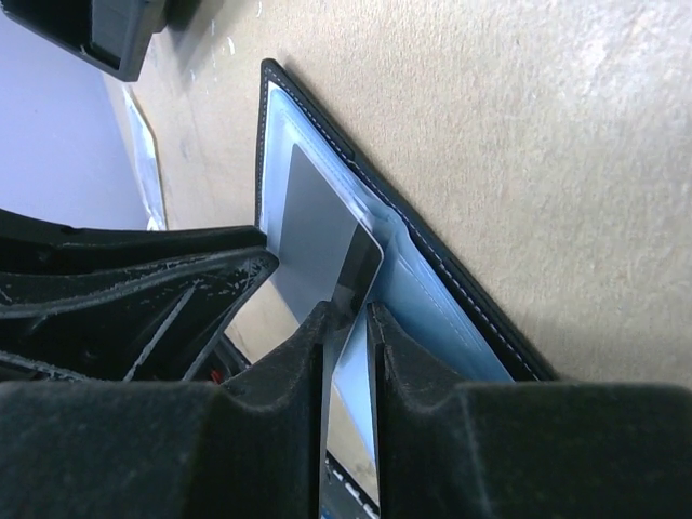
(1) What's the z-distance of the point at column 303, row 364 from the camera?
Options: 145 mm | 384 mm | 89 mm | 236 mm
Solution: 89 mm
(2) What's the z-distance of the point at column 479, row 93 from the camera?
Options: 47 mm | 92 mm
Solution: 92 mm
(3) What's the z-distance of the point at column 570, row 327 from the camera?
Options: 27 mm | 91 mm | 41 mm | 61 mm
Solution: 91 mm
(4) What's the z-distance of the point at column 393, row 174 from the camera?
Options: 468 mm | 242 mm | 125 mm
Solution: 125 mm
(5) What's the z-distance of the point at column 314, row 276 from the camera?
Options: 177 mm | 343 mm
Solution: 177 mm
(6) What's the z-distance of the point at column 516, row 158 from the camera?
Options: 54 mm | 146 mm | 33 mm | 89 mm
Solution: 89 mm
